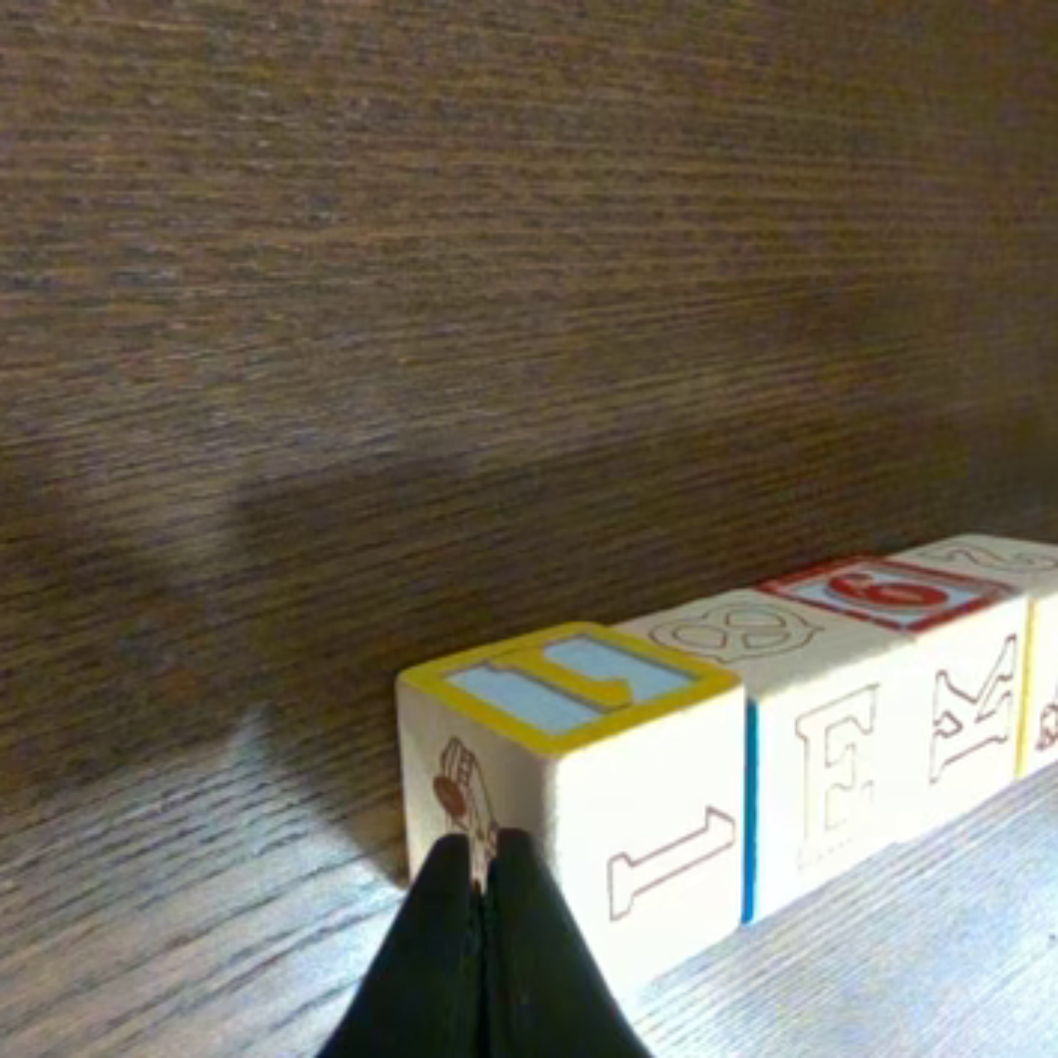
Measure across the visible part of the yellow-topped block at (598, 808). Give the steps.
Physical size ≈ 3.9 cm
Edge pixels: (405, 804), (739, 811)
Size in pixels = sqrt((739 - 405)^2 + (811 - 804)^2) = 334 px
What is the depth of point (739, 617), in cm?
13.4
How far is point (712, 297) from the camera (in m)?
0.137
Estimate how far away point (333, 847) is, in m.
0.116
